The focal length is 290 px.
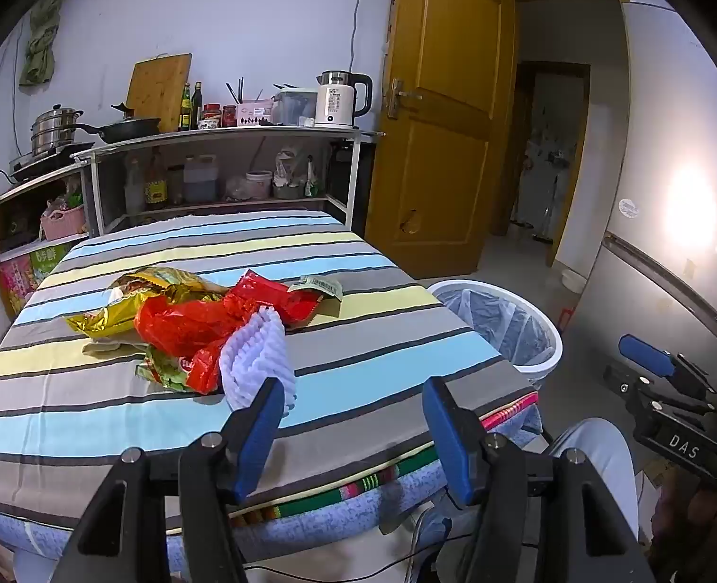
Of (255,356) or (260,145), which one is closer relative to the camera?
(255,356)

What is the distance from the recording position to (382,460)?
15.2cm

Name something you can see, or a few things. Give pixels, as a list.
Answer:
- strong white glare [690, 204]

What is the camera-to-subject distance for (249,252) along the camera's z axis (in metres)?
0.414

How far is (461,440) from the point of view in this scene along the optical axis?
75mm

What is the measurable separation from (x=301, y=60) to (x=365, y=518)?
1615 mm

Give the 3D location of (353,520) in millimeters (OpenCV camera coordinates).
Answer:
(-2, 135, 134)

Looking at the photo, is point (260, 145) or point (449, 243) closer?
point (260, 145)

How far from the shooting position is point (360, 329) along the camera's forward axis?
282 mm

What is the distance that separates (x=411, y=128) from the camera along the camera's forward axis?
111.3 cm

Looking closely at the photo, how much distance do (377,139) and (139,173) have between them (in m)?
1.038

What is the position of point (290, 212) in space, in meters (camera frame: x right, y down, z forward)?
(-0.146, -0.172, 0.602)

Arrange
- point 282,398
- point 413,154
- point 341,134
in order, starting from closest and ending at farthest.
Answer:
point 282,398, point 341,134, point 413,154

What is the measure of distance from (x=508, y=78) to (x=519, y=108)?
4.712 feet

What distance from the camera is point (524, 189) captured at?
8.977ft

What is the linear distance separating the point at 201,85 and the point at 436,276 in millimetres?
1598

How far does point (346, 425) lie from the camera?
0.598 ft

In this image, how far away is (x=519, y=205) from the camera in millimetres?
2786
